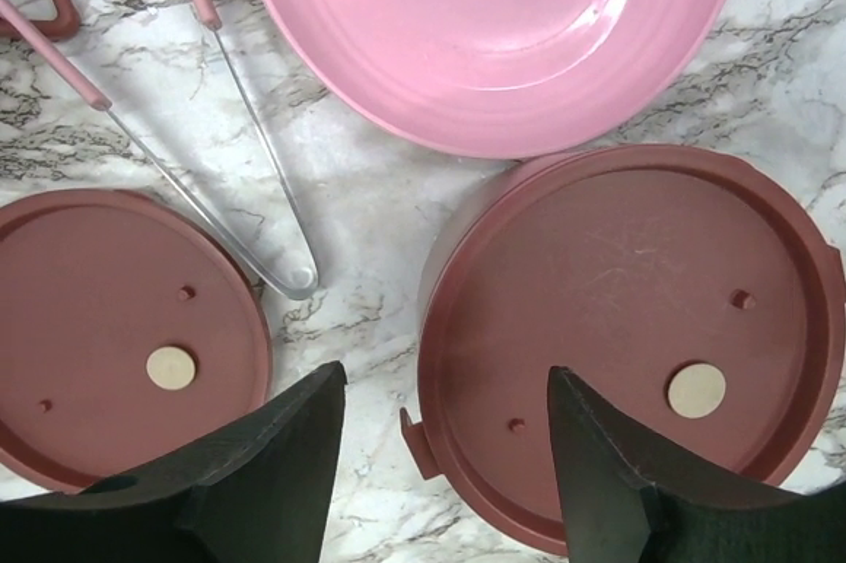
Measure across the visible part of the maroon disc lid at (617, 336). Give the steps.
Physical span ≈ 14.8 cm
Edge pixels: (420, 402), (840, 264)
Span in pixels = √((840 - 420)² + (402 - 264)²) = 442 px
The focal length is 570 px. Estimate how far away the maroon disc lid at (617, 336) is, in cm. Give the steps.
Depth = focal length · physical span / span in pixels = 570 · 14.8 / 442 = 19.1 cm
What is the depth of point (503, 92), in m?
0.252
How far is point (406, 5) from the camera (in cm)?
23.9
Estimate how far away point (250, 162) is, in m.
0.253
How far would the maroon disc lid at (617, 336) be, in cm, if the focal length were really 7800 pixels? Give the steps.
Depth = focal length · physical span / span in pixels = 7800 · 14.8 / 442 = 261.2 cm
